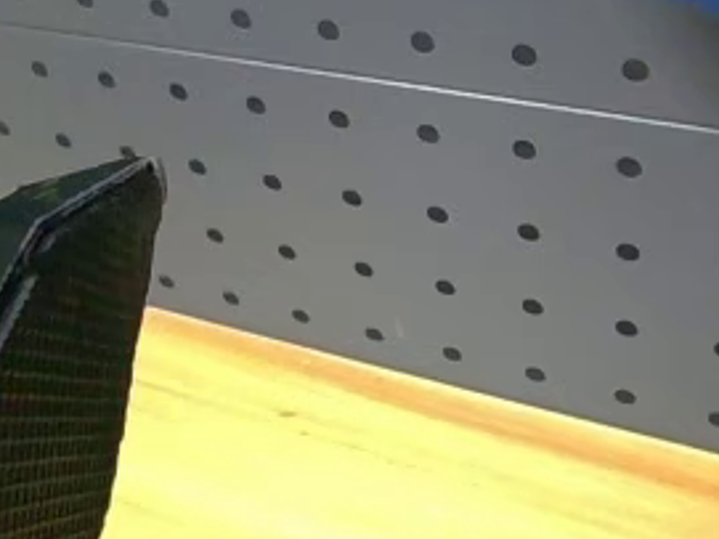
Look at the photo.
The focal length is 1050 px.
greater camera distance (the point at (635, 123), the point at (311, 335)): the point at (311, 335)
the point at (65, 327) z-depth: 8.0 cm
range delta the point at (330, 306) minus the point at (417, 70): 7.1 cm
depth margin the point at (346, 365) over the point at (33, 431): 24.6 cm
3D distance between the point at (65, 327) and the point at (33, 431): 0.8 cm
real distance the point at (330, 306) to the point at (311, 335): 1.6 cm
